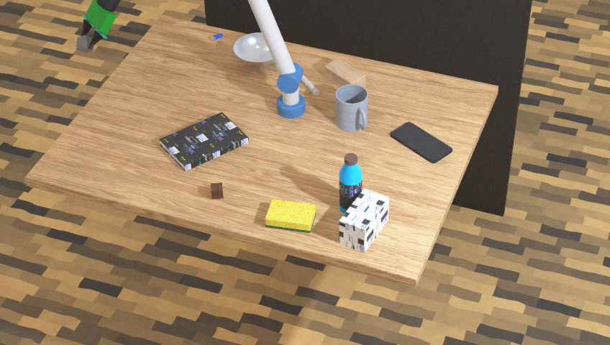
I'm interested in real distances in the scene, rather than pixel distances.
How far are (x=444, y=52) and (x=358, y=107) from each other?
0.65 m

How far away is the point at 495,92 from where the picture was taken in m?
3.05

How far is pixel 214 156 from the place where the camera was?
286.7 centimetres

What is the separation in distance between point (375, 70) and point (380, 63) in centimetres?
3.5

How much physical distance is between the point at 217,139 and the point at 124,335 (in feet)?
2.74

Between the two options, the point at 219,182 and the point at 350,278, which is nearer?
the point at 219,182

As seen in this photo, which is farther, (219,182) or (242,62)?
(242,62)

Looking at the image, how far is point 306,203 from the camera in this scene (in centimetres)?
269.9

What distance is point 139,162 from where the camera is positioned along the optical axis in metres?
2.87

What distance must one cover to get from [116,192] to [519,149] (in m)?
1.73

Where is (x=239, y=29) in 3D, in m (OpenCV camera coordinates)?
(-0.207, -0.456, 3.670)

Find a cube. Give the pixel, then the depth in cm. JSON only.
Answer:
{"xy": [84, 44], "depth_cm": 298.2}

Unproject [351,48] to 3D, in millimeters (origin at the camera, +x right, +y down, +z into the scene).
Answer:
(143, -382, 3556)

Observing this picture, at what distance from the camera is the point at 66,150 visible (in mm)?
2904

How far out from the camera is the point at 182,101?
119.84 inches

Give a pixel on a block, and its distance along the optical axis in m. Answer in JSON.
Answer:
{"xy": [343, 74], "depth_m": 3.053}

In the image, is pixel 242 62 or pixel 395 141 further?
pixel 242 62

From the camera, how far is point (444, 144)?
2881mm

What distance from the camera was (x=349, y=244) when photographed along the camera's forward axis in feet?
8.59
